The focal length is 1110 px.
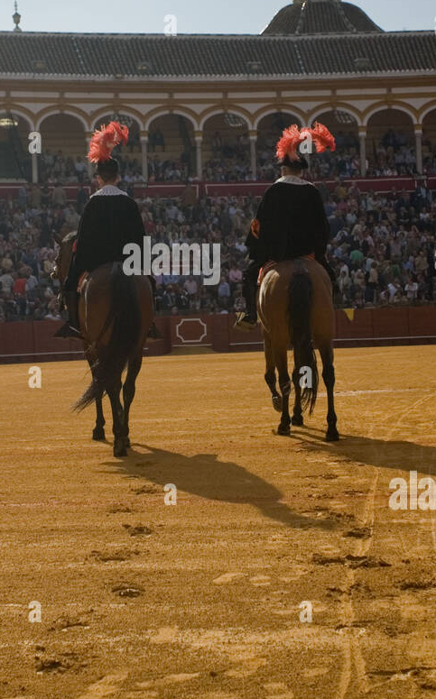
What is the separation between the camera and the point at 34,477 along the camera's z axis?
6.74 metres

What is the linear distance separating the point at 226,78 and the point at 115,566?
113ft

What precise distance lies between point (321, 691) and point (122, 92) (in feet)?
116

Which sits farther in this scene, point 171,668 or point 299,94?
point 299,94

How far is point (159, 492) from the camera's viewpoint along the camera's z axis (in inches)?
244

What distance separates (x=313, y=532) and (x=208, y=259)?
79.6 feet

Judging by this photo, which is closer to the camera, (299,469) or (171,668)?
(171,668)

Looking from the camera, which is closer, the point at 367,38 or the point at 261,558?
the point at 261,558

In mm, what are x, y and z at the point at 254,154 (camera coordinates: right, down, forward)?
(1228, -6626, 37558)

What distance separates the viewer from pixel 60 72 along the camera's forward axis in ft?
120

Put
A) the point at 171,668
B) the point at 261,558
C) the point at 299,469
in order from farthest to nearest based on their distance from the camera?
the point at 299,469 → the point at 261,558 → the point at 171,668

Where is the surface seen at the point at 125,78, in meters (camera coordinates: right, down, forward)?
(-3.09, -9.05, 36.56)

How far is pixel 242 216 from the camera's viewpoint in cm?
3111

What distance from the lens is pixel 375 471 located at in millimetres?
6608

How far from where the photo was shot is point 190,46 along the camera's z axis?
38952 millimetres

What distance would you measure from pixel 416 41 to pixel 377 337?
17.5 metres

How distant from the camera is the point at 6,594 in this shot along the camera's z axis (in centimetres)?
427

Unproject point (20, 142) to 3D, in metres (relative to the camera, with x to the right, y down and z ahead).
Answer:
(-6.79, -7.13, 37.64)

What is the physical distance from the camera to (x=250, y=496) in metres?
5.99

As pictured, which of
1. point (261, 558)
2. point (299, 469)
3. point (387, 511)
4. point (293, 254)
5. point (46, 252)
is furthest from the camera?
point (46, 252)

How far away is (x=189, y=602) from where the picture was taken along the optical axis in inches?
161

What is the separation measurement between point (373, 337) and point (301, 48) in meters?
17.1

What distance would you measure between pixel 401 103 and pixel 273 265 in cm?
3123
